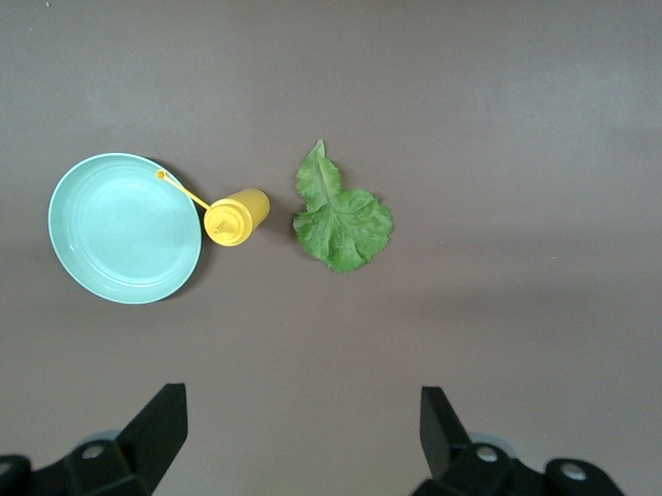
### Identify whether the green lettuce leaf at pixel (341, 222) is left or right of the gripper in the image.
Hmm, right.

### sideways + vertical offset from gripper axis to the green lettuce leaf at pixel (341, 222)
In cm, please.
It's 3 cm right and 5 cm up in the gripper's frame.

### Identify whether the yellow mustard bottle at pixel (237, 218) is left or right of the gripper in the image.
Hmm, left.

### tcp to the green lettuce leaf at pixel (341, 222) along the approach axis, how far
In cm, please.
Approx. 37 cm.

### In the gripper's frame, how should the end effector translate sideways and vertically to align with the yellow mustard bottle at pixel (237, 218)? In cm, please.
It's 8 cm left and 6 cm up.

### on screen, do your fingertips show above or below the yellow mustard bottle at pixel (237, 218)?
In the picture, the fingertips are below the yellow mustard bottle at pixel (237, 218).

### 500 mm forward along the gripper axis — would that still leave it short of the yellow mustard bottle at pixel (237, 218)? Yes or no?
No.

